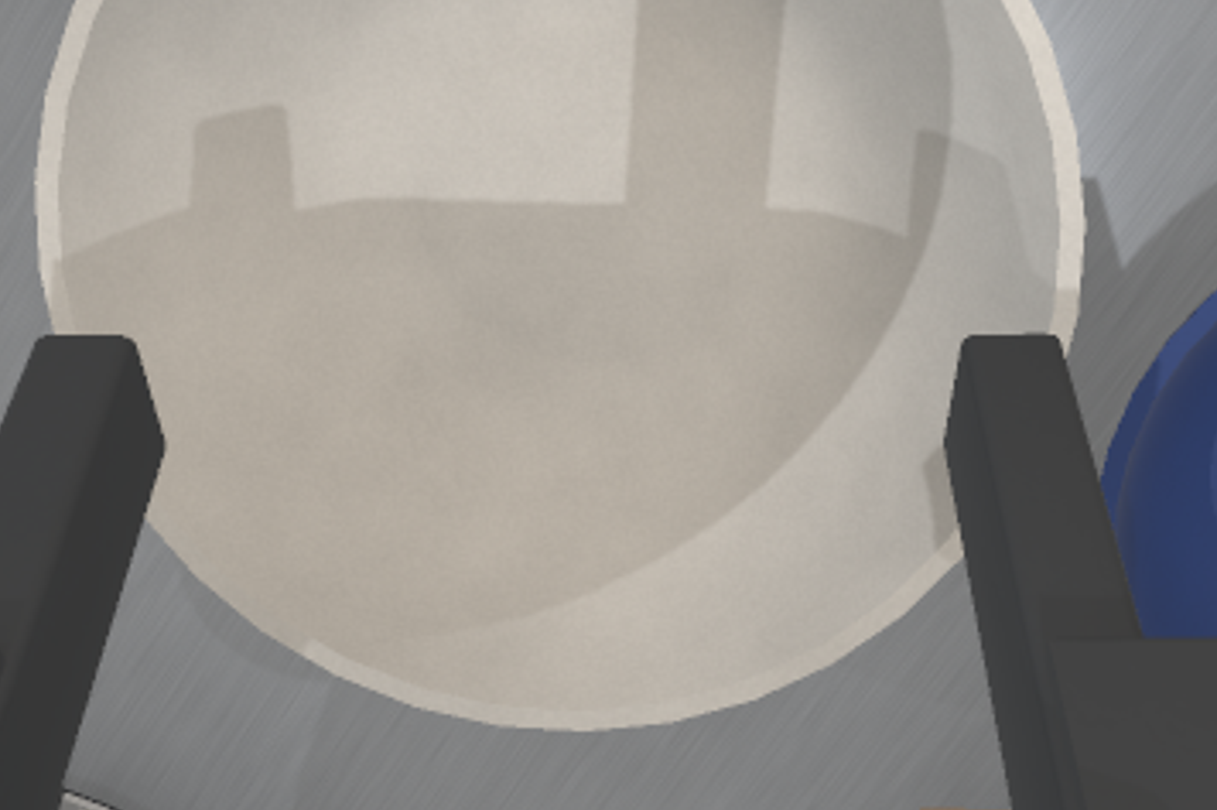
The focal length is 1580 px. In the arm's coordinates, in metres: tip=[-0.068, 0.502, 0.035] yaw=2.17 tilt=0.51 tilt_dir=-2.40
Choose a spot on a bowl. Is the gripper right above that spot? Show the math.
Bowl: at (555, 206)
Spot straight below the gripper: (626, 235)
Error right in the picture ≈ -0.011 m
Error up in the picture ≈ 0.004 m
Picture right, in the arm's axes = (cos(yaw), sin(yaw)) = (cos(2.17), sin(2.17)) = (-0.564, 0.826)
Picture up, in the arm's axes = (-sin(yaw), cos(yaw)) = (-0.826, -0.564)
Move = error right * picture right + error up * picture up = -0.011 * (-0.564, 0.826) + 0.004 * (-0.826, -0.564) = (0.003, -0.011) m
Target = tip + move = (-0.068, 0.502) + (0.003, -0.011) = (-0.065, 0.491) m
Distance to move = sqrt(0.003^2 + (-0.011)^2) = 0.011 m
Lined up (within 0.02 m)? 0.011 < 0.02, so yes
